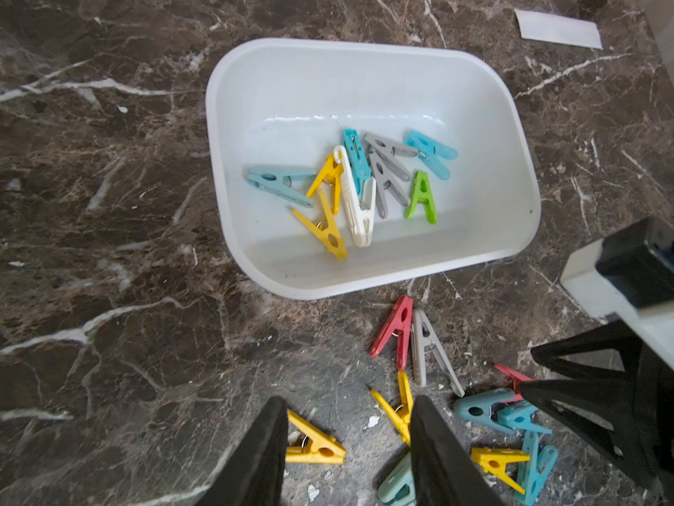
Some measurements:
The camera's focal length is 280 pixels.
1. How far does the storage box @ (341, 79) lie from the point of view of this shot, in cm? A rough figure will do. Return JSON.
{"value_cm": 23}
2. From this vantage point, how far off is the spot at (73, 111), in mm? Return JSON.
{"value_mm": 212}
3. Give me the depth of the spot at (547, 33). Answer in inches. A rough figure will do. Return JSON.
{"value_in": 14}
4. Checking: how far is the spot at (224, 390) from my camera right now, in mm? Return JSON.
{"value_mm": 206}
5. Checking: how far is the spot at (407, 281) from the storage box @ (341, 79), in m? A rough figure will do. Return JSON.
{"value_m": 0.17}
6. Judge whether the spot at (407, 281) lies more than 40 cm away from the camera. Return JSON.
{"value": false}
